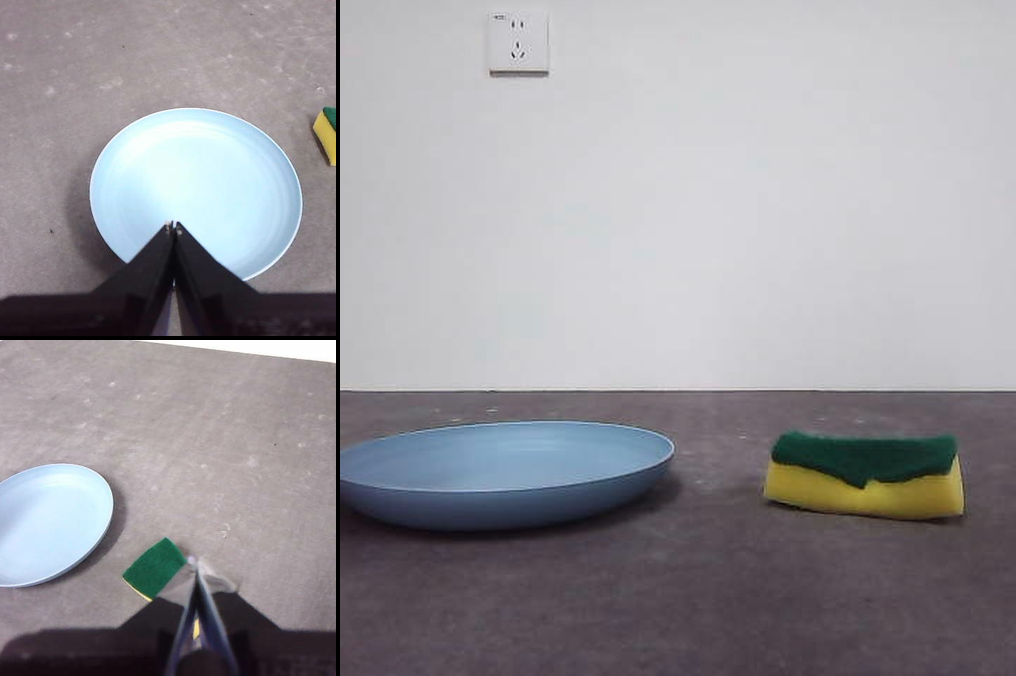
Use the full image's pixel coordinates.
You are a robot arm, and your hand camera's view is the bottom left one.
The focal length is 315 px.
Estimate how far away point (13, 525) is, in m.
0.442
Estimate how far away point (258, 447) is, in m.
0.517
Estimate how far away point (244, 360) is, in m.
0.705
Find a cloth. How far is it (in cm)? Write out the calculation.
Location: (155, 566)
Opposite edges: (135, 589), (177, 547)
Size in the image = sqrt((177 - 135)^2 + (589 - 547)^2) = 59 px
True size ≈ 6.6 cm
Distance from the camera = focal length * true size / size in the image = 315 * 6.6 / 59 = 35.2 cm
